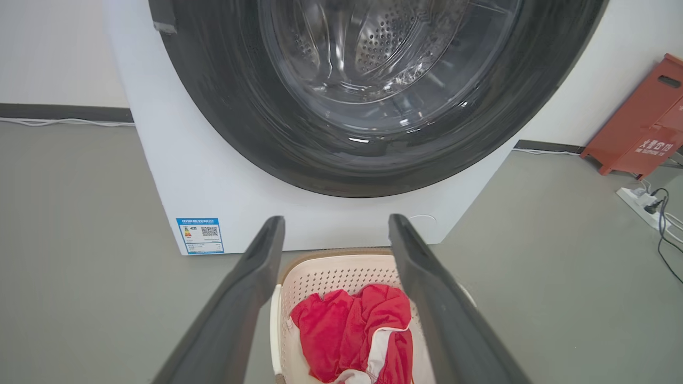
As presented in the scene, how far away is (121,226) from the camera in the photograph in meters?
0.597

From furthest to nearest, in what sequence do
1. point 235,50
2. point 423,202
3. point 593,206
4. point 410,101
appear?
point 593,206
point 423,202
point 410,101
point 235,50

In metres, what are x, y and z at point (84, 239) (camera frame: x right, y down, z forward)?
(-0.566, 0.083, 0.554)

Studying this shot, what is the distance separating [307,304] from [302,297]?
0.055ft

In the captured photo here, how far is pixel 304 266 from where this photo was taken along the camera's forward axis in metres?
0.468

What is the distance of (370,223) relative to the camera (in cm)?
61.6

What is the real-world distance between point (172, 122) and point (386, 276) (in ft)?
1.478

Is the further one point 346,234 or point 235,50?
point 346,234

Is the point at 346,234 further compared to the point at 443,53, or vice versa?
the point at 346,234

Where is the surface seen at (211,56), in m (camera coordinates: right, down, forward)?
(-0.156, -0.177, 0.311)

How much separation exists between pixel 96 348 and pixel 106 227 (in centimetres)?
28.6

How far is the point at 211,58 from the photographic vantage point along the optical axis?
12.35 inches

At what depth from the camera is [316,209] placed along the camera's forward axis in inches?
22.00

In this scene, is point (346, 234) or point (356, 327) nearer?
point (356, 327)

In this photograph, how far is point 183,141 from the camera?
0.406 meters

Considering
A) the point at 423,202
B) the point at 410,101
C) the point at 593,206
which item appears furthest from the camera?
the point at 593,206

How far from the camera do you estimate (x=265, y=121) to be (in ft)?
1.243

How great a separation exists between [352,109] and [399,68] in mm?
94

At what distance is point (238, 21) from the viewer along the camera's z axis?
30.1cm

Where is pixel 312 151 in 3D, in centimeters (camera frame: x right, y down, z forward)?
(-4.5, -8.1, 41.5)

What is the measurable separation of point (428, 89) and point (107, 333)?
68.6 cm

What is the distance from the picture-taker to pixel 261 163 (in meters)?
0.417

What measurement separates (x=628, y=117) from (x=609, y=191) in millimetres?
384
